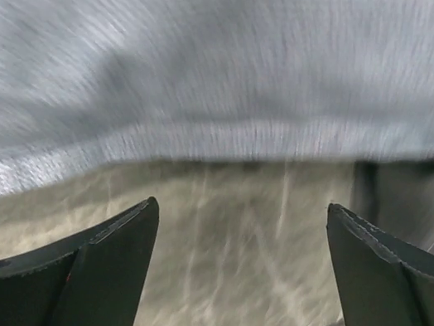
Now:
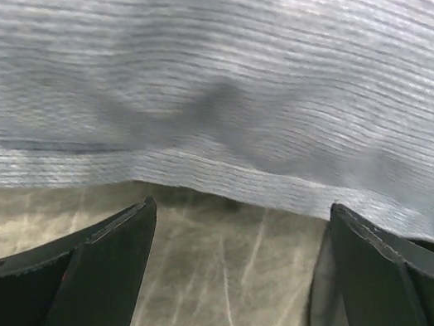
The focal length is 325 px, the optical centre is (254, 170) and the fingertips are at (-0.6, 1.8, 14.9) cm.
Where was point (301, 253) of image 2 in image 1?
[333, 196]
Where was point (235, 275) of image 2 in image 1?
[269, 231]
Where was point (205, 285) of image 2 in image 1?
[241, 245]
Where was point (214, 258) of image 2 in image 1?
[245, 219]
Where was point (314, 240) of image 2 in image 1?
[345, 181]
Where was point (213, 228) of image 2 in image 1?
[237, 191]
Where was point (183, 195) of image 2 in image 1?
[198, 167]
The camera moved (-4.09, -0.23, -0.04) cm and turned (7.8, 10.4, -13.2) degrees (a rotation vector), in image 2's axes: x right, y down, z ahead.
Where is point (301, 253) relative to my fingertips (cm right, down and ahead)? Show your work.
Match in image 1: (333, 196)
Lens distortion: small
Corrected for the turn = (333, 196) rotated by (-7.8, -10.4, 13.2) degrees = (261, 251)
Parallax in x = 261 - 301 = -40 px
Pixels from centre = 261 - 254 = 7 px
Depth = (focal length * move right - pixels from centre * move ahead) / parallax = (325 * (-4.09) - 7 * (-0.04)) / (-40) = (-1329.25 - (-0.28)) / (-40) = -1328.97 / (-40) = 33.2 cm
Right of the camera = (x - centre x) * depth / focal length = (301 - 254) * 33.2 / 325 = 4.8 cm
Down from the camera = (y - centre y) * depth / focal length = (253 - 170) * 33.2 / 325 = 8.5 cm
Offset = (right, down, depth) - fingertips = (4.8, 8.5, 33.2) - (-0.6, 1.8, 14.9) = (5.4, 6.7, 18.3) cm
Is that point where the fingertips would close? no
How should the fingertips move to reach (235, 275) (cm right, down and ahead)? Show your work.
Match in image 1: (269, 231)
Lens distortion: small
Corrected for the turn = (269, 231) rotated by (-7.8, -10.4, 13.2) degrees = (189, 274)
Parallax in x = 189 - 235 = -46 px
Pixels from centre = 189 - 254 = -65 px
Depth = (focal length * move right - pixels from centre * move ahead) / parallax = (325 * (-4.09) - (-65) * (-0.04)) / (-46) = (-1329.25 - 2.6) / (-46) = -1331.85 / (-46) = 29.0 cm
Right of the camera = (x - centre x) * depth / focal length = (235 - 254) * 29.0 / 325 = -1.7 cm
Down from the camera = (y - centre y) * depth / focal length = (275 - 170) * 29.0 / 325 = 9.4 cm
Offset = (right, down, depth) - fingertips = (-1.7, 9.4, 29.0) - (-0.6, 1.8, 14.9) = (-1.1, 7.6, 14.1) cm
Is that point where the fingertips would close? no
